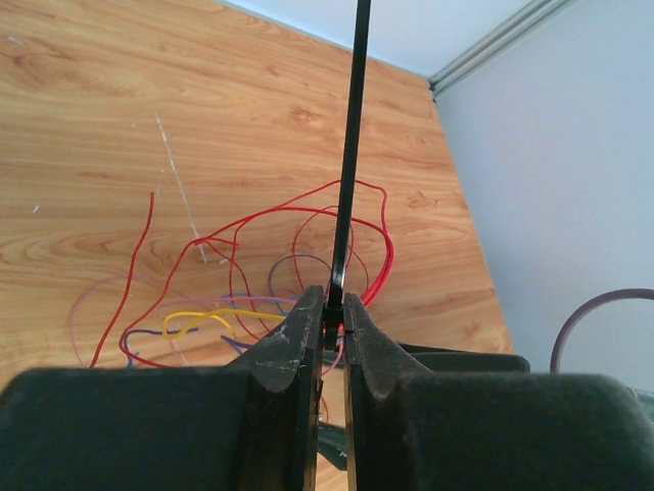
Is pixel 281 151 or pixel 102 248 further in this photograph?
pixel 281 151

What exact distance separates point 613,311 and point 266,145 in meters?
0.622

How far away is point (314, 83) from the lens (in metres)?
0.596

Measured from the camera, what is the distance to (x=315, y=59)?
0.614 m

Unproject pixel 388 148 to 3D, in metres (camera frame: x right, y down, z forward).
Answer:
(0.093, -0.167, 0.667)

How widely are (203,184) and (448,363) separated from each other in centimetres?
32.5

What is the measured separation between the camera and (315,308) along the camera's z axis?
12.0 centimetres

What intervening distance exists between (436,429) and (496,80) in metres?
0.892

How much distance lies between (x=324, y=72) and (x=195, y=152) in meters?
0.287

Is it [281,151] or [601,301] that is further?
[601,301]

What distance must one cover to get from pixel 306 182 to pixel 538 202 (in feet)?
1.546

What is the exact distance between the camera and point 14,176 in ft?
1.058

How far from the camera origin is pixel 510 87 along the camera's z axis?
768 millimetres

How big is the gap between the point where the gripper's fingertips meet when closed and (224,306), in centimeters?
27.8

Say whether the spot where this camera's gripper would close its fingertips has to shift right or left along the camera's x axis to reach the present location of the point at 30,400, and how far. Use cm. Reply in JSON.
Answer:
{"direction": "left", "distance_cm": 2.4}

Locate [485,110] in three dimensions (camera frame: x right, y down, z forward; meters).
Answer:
(0.311, -0.281, 0.808)

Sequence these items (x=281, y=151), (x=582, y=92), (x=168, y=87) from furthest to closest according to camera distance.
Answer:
(x=582, y=92), (x=281, y=151), (x=168, y=87)

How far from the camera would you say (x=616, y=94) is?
64.2 cm

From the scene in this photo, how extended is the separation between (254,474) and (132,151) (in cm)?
41.9

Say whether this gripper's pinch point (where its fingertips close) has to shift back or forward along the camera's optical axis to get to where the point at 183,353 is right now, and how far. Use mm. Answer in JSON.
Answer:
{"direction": "forward", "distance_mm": 215}

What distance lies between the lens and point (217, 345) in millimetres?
386

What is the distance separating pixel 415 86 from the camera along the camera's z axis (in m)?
0.789

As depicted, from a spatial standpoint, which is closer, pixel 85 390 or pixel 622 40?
pixel 85 390

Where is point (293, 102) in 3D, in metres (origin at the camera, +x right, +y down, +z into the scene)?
(-0.055, -0.204, 0.556)

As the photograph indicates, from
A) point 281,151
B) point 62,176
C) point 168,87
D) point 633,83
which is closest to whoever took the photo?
point 62,176

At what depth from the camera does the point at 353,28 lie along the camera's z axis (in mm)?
663

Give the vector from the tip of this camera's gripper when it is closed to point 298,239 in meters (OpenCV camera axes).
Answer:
(-0.041, -0.030, 0.338)
